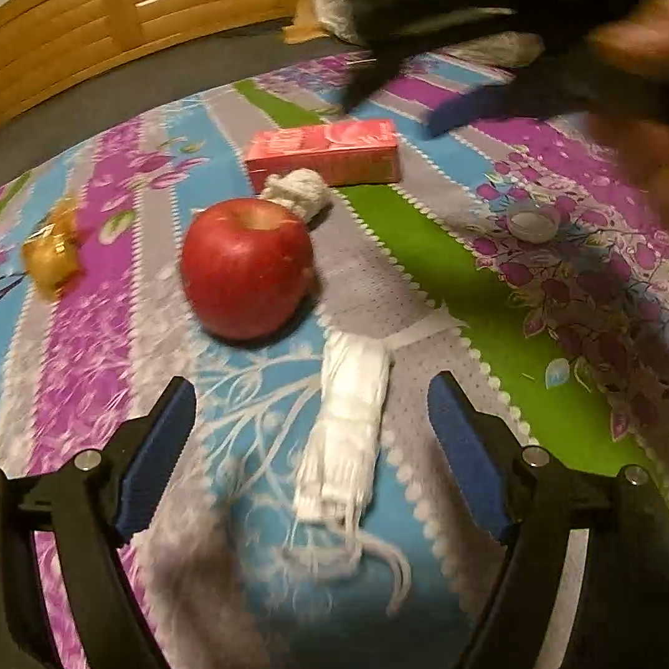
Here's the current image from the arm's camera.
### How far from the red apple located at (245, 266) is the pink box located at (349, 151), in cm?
16.3 cm

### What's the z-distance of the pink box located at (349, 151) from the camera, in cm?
30.4 cm

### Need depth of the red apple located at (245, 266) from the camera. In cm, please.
19.5 cm

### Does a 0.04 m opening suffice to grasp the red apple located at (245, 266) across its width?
No

